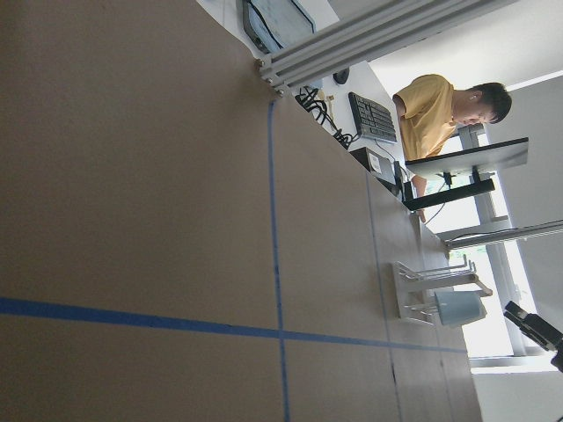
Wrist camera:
Give the depth of pixel column 487, row 242 relative to the camera.
Around 150.6 centimetres.
how far pixel column 258, row 182 from pixel column 305, row 367
Looks like 26.2 centimetres.
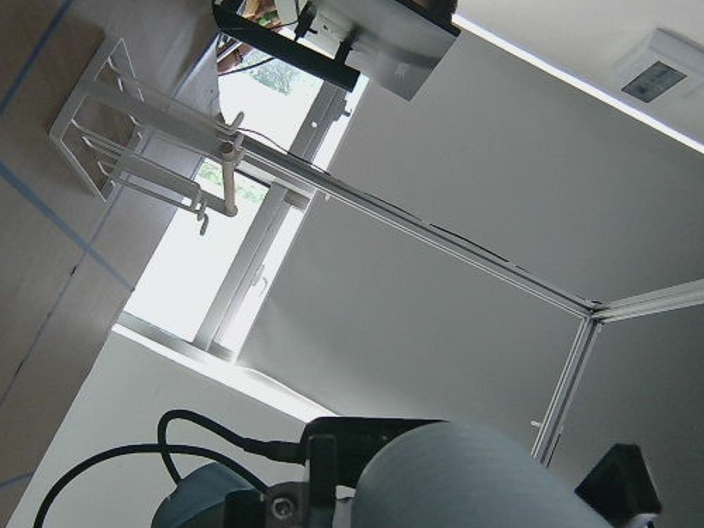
Give the depth of pixel column 347, row 31 relative to the camera.
Around 115.1 centimetres.
how far pixel column 335, row 356 from pixel column 347, row 31
Looks like 160.3 centimetres.
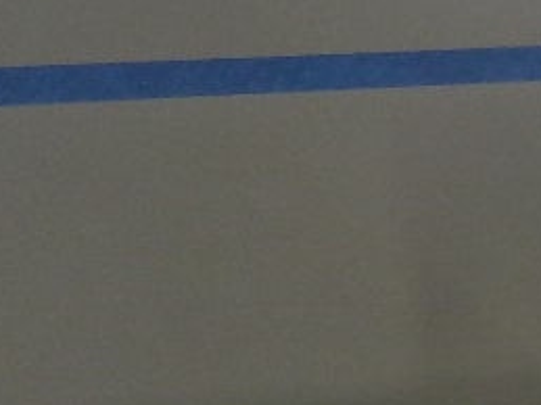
Give the depth of pixel column 506, row 30 relative to the camera.
Around 25.7 centimetres.
how far pixel column 67, row 230 from pixel column 521, row 295
Looks like 11.3 centimetres.
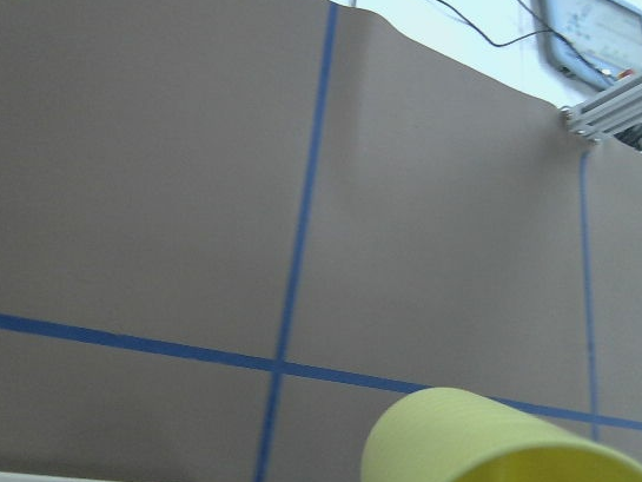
Give the depth of pixel column 139, row 76 relative to the camera.
Around 46.8 centimetres.
how far pixel column 328, row 169 from pixel column 529, row 344
Looks like 29.7 centimetres.
